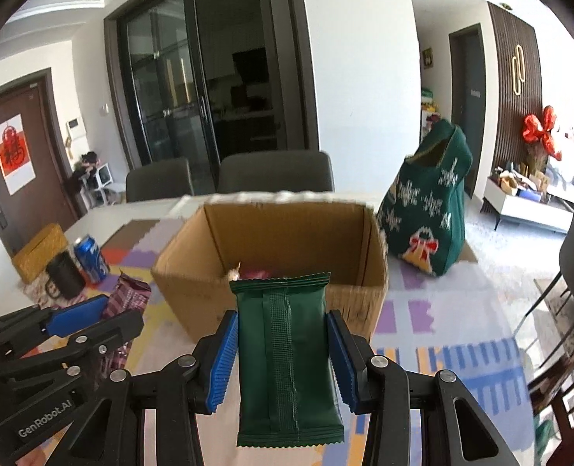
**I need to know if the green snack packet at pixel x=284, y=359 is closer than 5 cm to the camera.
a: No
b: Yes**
a: No

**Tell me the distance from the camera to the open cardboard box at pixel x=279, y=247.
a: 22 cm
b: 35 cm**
b: 35 cm

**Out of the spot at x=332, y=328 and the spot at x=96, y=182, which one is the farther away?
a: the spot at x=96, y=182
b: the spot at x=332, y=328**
a: the spot at x=96, y=182

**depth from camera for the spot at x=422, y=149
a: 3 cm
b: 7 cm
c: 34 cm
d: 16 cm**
c: 34 cm

